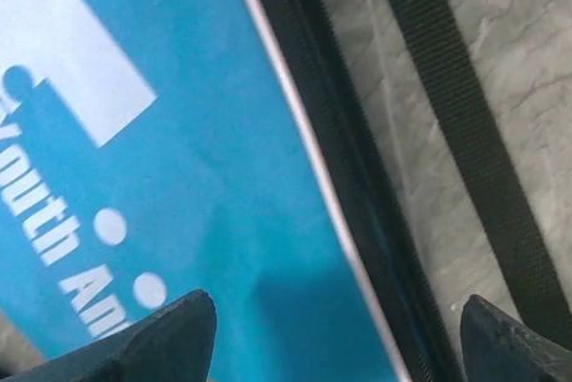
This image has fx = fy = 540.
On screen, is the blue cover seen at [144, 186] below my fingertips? No.
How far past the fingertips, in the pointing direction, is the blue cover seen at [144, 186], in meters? About 0.037 meters along the axis.
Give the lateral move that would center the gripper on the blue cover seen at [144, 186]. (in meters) 0.061 meters to the left or so.
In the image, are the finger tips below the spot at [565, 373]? No.
